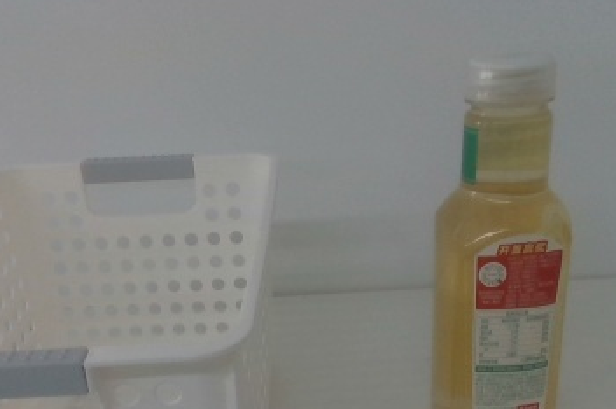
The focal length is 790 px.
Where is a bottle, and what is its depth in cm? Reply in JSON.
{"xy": [503, 222], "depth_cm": 36.6}
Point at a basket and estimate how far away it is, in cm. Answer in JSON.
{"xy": [41, 336], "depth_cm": 53.9}
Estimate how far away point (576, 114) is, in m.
0.590
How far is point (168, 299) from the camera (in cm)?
54.1
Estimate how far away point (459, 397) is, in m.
0.419
